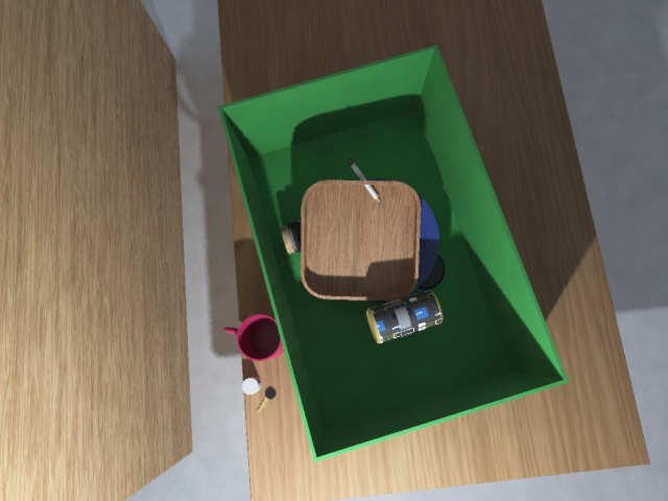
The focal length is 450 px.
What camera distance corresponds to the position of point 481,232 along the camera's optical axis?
837mm

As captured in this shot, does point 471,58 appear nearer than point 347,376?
No

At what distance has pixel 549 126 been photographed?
1.001m

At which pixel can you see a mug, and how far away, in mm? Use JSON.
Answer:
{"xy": [258, 337], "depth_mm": 918}

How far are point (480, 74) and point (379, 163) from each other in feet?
1.040

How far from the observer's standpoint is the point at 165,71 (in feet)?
5.484

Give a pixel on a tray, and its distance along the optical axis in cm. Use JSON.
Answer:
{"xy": [360, 240], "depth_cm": 85.6}

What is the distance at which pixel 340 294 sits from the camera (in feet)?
2.772

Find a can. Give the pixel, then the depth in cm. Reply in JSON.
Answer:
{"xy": [404, 316], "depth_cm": 77.6}

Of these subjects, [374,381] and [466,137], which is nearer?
[466,137]

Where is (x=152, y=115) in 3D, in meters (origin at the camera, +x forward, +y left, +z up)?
(1.495, 0.598, 0.446)

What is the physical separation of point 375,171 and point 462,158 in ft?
0.715

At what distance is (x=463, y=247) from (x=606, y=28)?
4.814ft

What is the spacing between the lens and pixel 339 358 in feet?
2.978

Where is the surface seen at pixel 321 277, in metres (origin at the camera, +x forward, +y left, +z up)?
(0.867, 0.023, -0.051)

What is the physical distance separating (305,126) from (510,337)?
22.80 inches

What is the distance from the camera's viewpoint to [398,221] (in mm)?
849

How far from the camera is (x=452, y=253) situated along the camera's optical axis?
94.6 centimetres

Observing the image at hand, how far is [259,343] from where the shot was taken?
916 mm

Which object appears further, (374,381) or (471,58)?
(471,58)
